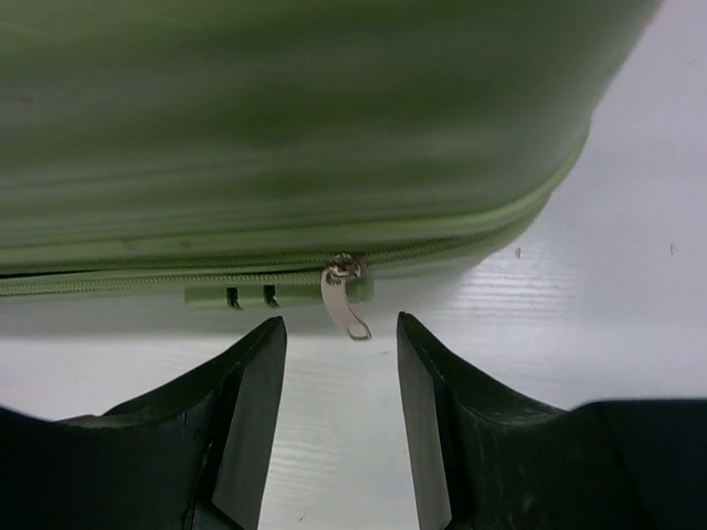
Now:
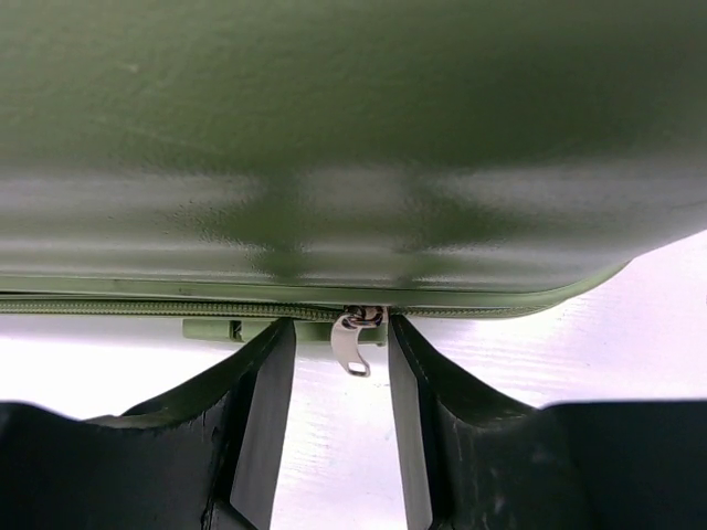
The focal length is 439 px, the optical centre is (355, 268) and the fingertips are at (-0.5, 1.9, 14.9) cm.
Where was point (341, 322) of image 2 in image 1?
[326, 278]
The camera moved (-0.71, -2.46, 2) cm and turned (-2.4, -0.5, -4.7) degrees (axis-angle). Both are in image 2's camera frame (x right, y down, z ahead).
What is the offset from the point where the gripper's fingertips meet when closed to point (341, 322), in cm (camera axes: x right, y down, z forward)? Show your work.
Match in image 1: (326, 278)
Lens distortion: small
Corrected for the turn = (326, 278) rotated by (2.4, 0.5, 4.7) degrees = (330, 257)
Parallax in y = 257 − 322 = -65 px
Pixels from centre = 257 − 268 = -11 px
Depth = (focal length × move down − pixels from centre × move ahead) ÷ parallax = (439 × (-2.46) − (-11) × 2) ÷ (-65) = (-1079.94 − (-22)) ÷ (-65) = -1057.94 ÷ (-65) = 16.3 cm
Right of the camera = (x − centre x) × depth ÷ focal length = (341 − 355) × 16.3 ÷ 439 = -0.5 cm
Down from the camera = (y − centre y) × depth ÷ focal length = (322 − 268) × 16.3 ÷ 439 = 2.0 cm
From the fingertips = (right, down, depth) − fingertips = (-0.5, 2.0, 16.3) − (-0.5, 1.9, 14.9) = (0.0, 0.1, 1.4) cm
Between the fingers? maybe
